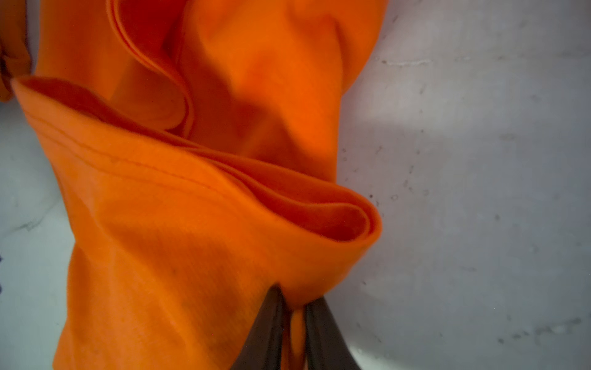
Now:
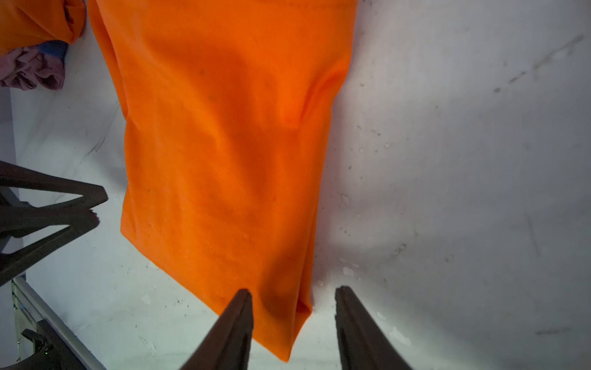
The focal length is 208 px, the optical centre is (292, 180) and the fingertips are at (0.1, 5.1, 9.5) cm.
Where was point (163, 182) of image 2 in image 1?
[117, 353]
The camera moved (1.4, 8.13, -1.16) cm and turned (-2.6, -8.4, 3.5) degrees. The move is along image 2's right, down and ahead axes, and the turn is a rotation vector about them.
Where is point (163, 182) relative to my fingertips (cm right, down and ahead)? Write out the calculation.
Match in image 1: (117, 353)
Lens distortion: small
Without the rotation = (117, 353) rotated by (2.6, 8.4, -3.5) degrees = (177, 330)
Disparity in y = 330 - 182 = 148 px
Pixels from centre = 330 - 180 = 150 px
Depth = (focal length * move down - pixels from centre * move ahead) / disparity = (208 * 8.13 - 150 * (-1.16)) / 148 = (1691.04 - (-174)) / 148 = 1865.04 / 148 = 12.6 cm
Right of the camera = (x - centre x) * depth / focal length = (163 - 292) * 12.6 / 208 = -7.8 cm
Down from the camera = (y - centre y) * depth / focal length = (182 - 180) * 12.6 / 208 = 0.1 cm
From the fingertips = (right, down, depth) - fingertips = (-7.8, 0.1, 12.6) - (0.1, 5.1, 9.5) = (-7.9, -5.0, 3.1) cm
Would the fingertips close on that exact spot? no
